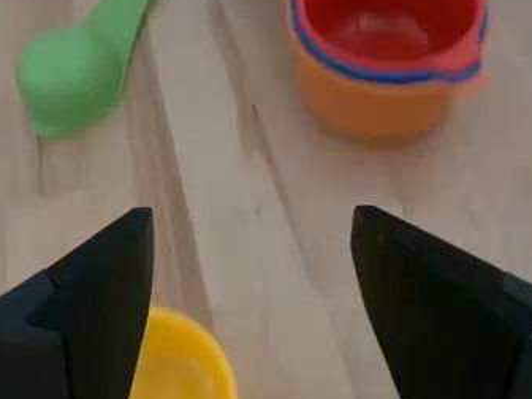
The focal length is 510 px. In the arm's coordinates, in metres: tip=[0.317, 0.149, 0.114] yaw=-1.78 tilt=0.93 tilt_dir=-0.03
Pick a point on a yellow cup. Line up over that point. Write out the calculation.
Yellow cup: at (186, 366)
Going straight down, the gripper lands at: (296, 330)
Error right in the image ≈ -0.043 m
Error up in the image ≈ -0.013 m
Image right, in the arm's axes = (cos(yaw), sin(yaw)) = (cos(-1.78), sin(-1.78)) = (-0.208, -0.978)
Image up, in the arm's axes = (-sin(yaw), cos(yaw)) = (0.978, -0.208)
Move = error right × image right + error up × image up = -0.043 × (-0.208, -0.978) + (-0.013) × (0.978, -0.208) = (-0.004, 0.045) m
Goal = tip + move = (0.317, 0.149) + (-0.004, 0.045) = (0.313, 0.194) m
Length of the move = √((-0.004)² + 0.045²) = 0.045 m
Lined up to begin with (within 0.02 m)? 0.045 ≥ 0.02, so no
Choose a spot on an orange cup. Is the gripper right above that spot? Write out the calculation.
Orange cup: at (374, 103)
Going straight down, the gripper lands at: (296, 330)
Error right in the image ≈ 0.042 m
Error up in the image ≈ 0.081 m
Image right, in the arm's axes = (cos(yaw), sin(yaw)) = (cos(-1.78), sin(-1.78)) = (-0.208, -0.978)
Image up, in the arm's axes = (-sin(yaw), cos(yaw)) = (0.978, -0.208)
Move = error right × image right + error up × image up = 0.042 × (-0.208, -0.978) + 0.081 × (0.978, -0.208) = (0.070, -0.058) m
Goal = tip + move = (0.317, 0.149) + (0.070, -0.058) = (0.387, 0.091) m
Length of the move = √(0.070² + (-0.058)²) = 0.091 m
Lined up (within 0.02 m)? 0.091 ≥ 0.02, so no
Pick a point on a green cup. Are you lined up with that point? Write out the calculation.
Green cup: at (73, 65)
Going straight down, the gripper lands at: (296, 330)
Error right in the image ≈ -0.101 m
Error up in the image ≈ 0.130 m
Image right, in the arm's axes = (cos(yaw), sin(yaw)) = (cos(-1.78), sin(-1.78)) = (-0.208, -0.978)
Image up, in the arm's axes = (-sin(yaw), cos(yaw)) = (0.978, -0.208)
Move = error right × image right + error up × image up = -0.101 × (-0.208, -0.978) + 0.130 × (0.978, -0.208) = (0.148, 0.072) m
Goal = tip + move = (0.317, 0.149) + (0.148, 0.072) = (0.465, 0.221) m
Length of the move = √(0.148² + 0.072²) = 0.165 m
Lined up (within 0.02 m)? 0.165 ≥ 0.02, so no
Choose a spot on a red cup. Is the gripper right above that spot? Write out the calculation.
Red cup: at (380, 2)
Going straight down, the gripper lands at: (296, 330)
Error right in the image ≈ 0.056 m
Error up in the image ≈ 0.145 m
Image right, in the arm's axes = (cos(yaw), sin(yaw)) = (cos(-1.78), sin(-1.78)) = (-0.208, -0.978)
Image up, in the arm's axes = (-sin(yaw), cos(yaw)) = (0.978, -0.208)
Move = error right × image right + error up × image up = 0.056 × (-0.208, -0.978) + 0.145 × (0.978, -0.208) = (0.130, -0.085) m
Goal = tip + move = (0.317, 0.149) + (0.130, -0.085) = (0.447, 0.064) m
Length of the move = √(0.130² + (-0.085)²) = 0.155 m
Lined up (within 0.02 m)? 0.155 ≥ 0.02, so no
